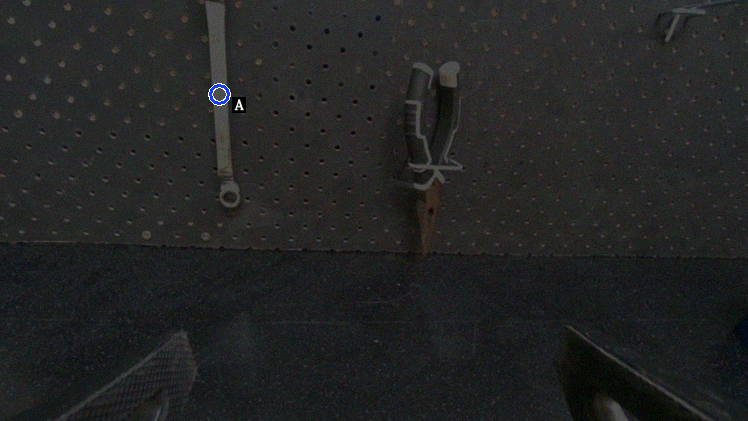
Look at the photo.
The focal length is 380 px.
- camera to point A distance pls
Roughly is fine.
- ~0.29m
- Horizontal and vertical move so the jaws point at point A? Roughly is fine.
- 0.13m to the left, 0.02m up
